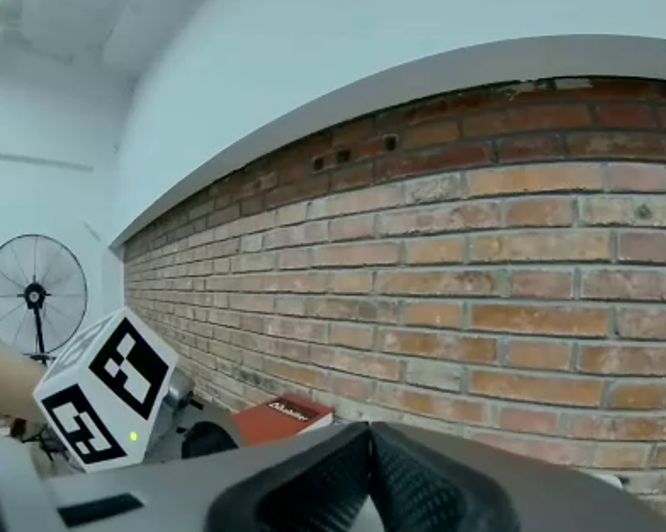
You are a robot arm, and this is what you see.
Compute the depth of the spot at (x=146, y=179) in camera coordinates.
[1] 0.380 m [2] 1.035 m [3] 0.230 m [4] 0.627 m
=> [2] 1.035 m
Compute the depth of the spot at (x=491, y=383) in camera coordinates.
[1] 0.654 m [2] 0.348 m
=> [2] 0.348 m
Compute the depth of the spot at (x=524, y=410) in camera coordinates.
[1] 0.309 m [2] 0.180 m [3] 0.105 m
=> [1] 0.309 m
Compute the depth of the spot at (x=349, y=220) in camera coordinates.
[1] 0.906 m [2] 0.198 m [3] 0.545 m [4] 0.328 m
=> [3] 0.545 m
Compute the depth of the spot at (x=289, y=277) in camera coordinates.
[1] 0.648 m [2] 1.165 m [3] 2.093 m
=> [1] 0.648 m
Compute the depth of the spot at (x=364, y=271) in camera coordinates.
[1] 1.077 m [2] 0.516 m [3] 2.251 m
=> [2] 0.516 m
